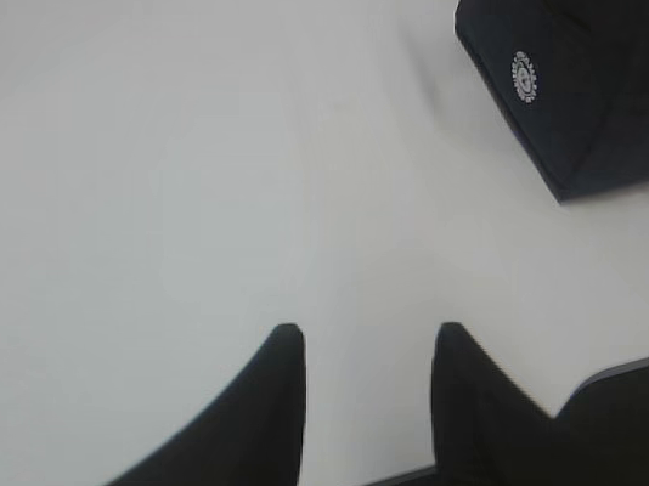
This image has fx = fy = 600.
### Which direction and how far sideways to align the fingertips with the small white round logo near [526, 75] in inches?
right: 4.5

### How far should I advance the hand so its fingertips are level with the small white round logo near [526, 75] in inches? Just the number.
12.7

